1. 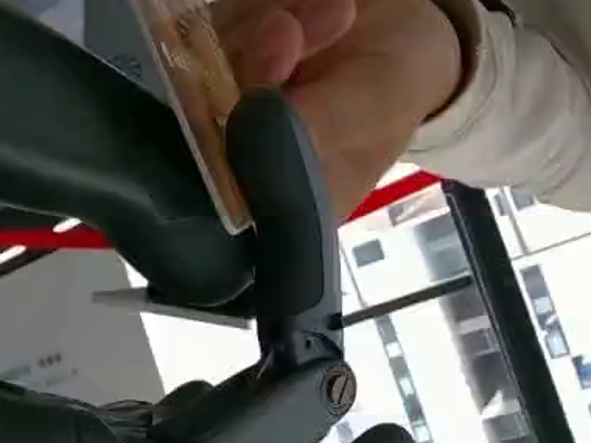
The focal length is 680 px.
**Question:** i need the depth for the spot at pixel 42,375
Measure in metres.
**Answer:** About 3.76 m.

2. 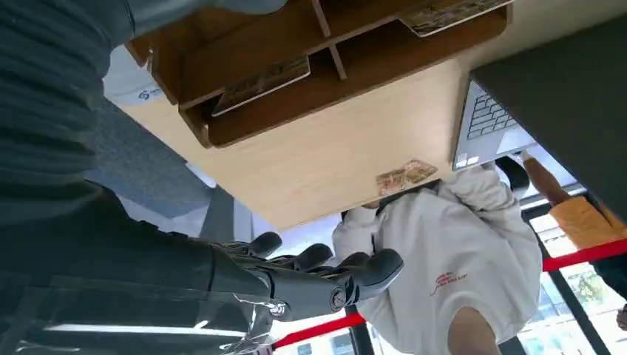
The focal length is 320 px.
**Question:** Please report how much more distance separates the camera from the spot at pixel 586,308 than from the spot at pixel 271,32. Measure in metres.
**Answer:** The spot at pixel 586,308 is farther by 2.65 m.

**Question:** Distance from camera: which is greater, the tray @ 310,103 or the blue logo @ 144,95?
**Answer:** The blue logo sits farther back.

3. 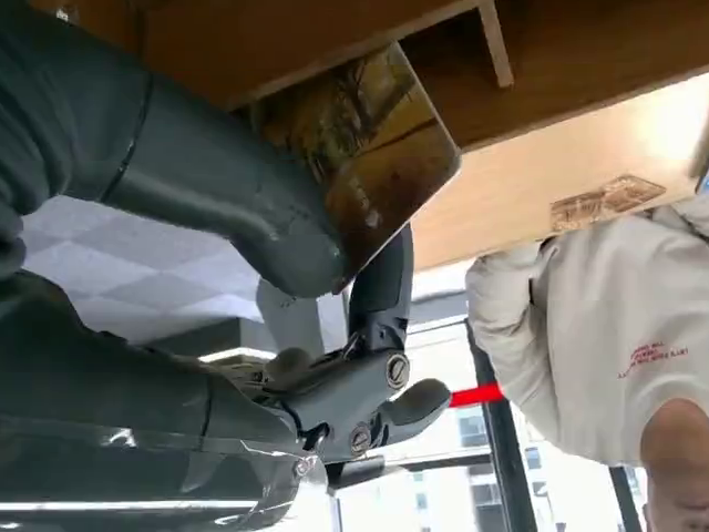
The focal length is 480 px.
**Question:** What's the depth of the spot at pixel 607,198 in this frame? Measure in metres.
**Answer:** Its depth is about 0.51 m.

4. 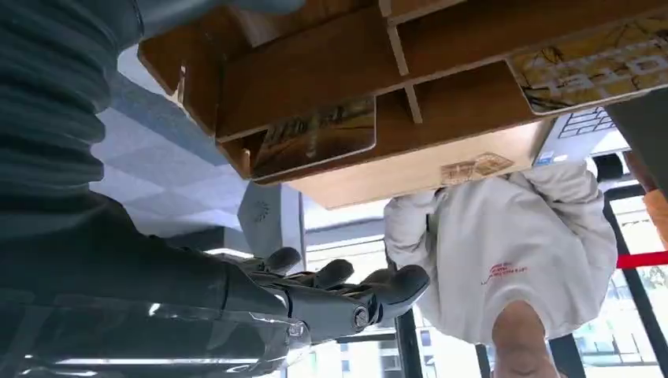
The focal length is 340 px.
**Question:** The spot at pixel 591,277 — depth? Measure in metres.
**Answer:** Somewhere near 0.87 m.

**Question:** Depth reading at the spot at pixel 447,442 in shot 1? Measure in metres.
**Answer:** About 3.70 m from the camera.

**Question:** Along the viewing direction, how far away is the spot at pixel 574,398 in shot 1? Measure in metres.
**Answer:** Its depth is about 3.24 m.

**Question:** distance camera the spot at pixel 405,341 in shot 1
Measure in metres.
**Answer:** Close to 3.85 m.

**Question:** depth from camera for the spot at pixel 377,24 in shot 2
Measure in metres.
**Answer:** It's roughly 0.18 m from the lens.

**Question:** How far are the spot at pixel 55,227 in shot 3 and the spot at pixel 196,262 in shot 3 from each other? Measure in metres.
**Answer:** My estimate is 0.64 m.

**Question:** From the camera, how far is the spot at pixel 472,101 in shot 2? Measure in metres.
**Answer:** The camera is 0.43 m from the spot at pixel 472,101 in shot 2.

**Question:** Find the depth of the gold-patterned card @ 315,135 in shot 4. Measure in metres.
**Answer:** It's roughly 0.15 m from the lens.

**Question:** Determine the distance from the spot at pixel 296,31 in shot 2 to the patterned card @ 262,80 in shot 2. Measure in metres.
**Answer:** Best guess: 0.04 m.

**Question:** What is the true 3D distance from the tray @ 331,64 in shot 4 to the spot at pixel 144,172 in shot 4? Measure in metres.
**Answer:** Around 2.27 m.

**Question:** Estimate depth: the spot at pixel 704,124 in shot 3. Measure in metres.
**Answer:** Its depth is about 0.38 m.

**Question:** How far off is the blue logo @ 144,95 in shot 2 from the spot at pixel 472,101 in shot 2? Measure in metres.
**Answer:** About 0.40 m.

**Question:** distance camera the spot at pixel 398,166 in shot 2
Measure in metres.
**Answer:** The spot at pixel 398,166 in shot 2 sits about 0.57 m away.

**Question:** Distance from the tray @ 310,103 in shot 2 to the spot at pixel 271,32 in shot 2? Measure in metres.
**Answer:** Estimated: 0.05 m.

